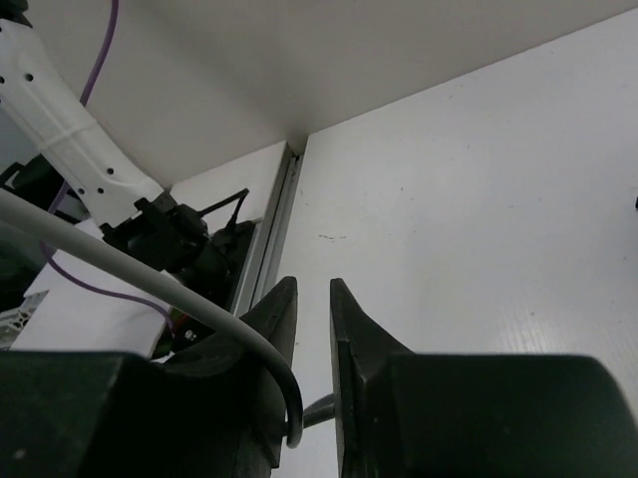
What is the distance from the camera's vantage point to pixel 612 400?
3.1 centimetres

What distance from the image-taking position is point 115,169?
390mm

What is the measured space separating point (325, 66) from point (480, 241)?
37.6 centimetres

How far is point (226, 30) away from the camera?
22.41 inches

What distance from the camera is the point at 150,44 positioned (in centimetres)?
59.2

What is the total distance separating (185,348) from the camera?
0.080 m

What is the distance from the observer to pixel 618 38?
47.5 cm

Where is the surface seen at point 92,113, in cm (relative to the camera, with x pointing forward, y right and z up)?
(69.0, -42.0, 21.9)

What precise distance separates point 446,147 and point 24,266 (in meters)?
2.785

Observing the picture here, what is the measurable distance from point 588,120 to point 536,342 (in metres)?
0.263

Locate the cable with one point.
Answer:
(151, 278)

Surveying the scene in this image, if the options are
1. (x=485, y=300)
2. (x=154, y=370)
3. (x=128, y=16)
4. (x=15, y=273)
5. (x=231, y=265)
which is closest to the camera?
(x=154, y=370)

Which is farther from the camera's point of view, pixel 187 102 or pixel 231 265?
pixel 187 102

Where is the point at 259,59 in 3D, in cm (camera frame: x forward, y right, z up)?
(59.6, -10.4, 27.1)

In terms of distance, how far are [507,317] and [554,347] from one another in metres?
0.040

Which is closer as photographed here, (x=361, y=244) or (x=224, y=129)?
(x=361, y=244)

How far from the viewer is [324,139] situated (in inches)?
25.41

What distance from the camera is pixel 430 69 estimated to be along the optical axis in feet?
1.915
